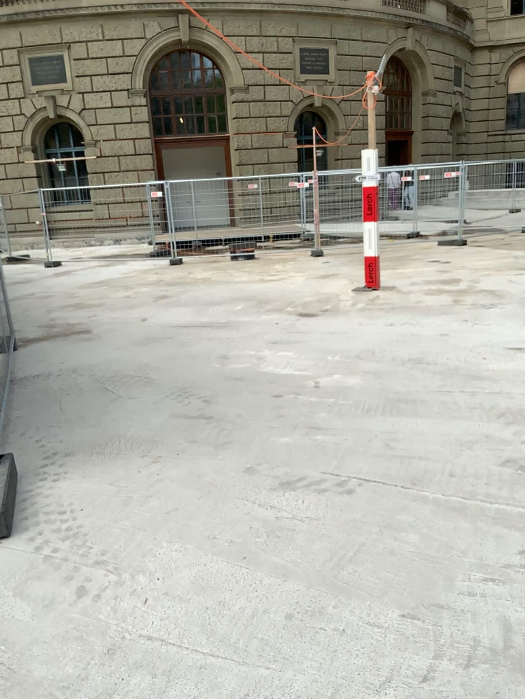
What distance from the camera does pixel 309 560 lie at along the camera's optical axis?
2365mm

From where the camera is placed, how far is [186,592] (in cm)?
221

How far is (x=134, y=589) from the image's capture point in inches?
88.1

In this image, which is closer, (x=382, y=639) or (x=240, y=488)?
(x=382, y=639)

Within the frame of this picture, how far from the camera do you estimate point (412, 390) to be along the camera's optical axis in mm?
4309

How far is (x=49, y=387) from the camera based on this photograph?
474 centimetres

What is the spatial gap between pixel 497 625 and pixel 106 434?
256 cm

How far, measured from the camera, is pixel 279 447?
3.43 metres

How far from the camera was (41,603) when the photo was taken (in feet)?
7.20

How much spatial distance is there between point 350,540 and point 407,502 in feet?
1.40

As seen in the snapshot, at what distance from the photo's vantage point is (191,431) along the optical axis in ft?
12.3

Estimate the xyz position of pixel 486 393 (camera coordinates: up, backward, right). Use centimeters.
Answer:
(-33, -416, 159)

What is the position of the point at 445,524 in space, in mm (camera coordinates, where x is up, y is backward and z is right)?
(-773, -2553, 795)

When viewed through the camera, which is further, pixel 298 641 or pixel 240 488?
pixel 240 488

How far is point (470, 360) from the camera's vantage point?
497 centimetres

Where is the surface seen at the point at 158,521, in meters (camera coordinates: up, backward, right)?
(-0.80, -2.69, -0.48)

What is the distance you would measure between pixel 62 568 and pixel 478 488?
1922mm

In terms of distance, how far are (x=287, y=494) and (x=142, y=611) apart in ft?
3.20

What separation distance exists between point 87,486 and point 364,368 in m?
2.61

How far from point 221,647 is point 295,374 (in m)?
3.02
